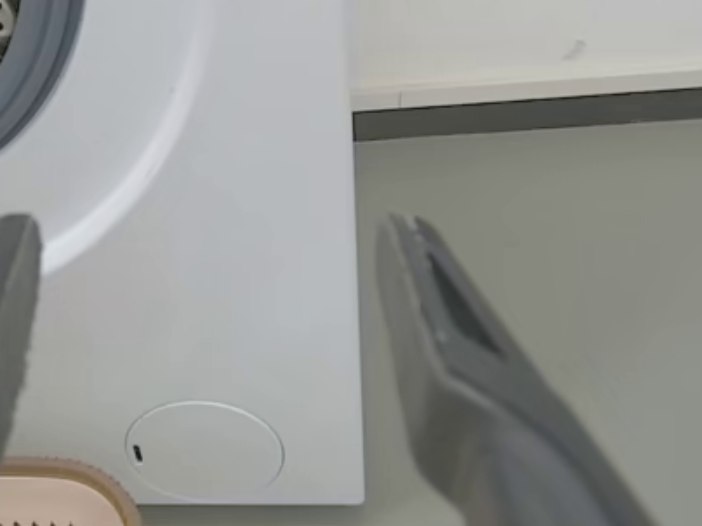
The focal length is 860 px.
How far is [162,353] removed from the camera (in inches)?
22.00

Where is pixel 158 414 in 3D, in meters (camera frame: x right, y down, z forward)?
(-0.134, 0.105, 0.592)

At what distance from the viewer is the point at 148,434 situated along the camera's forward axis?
1.987 ft

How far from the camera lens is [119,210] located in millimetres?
490

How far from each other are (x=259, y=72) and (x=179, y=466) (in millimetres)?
321

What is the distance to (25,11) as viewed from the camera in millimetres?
428

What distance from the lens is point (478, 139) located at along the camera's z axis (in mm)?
1140

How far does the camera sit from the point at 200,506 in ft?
2.280

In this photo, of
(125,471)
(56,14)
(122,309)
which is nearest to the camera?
(56,14)

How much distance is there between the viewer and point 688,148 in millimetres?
1103

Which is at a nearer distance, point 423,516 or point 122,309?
point 122,309

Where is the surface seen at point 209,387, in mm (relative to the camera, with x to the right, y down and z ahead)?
(-96, 84, 579)

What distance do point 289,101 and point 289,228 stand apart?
0.269ft

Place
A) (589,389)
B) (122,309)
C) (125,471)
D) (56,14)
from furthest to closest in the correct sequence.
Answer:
(589,389) > (125,471) > (122,309) > (56,14)

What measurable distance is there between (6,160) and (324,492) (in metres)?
0.337

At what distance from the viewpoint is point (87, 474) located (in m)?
0.526

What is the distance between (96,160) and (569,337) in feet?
1.684

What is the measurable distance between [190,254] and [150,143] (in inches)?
2.90

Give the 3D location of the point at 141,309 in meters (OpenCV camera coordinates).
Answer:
(-0.133, 0.030, 0.535)

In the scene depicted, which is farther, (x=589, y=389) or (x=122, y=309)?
(x=589, y=389)

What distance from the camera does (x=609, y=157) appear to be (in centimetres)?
109.2

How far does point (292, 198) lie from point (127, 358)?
0.550 ft

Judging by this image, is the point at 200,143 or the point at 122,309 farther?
the point at 122,309
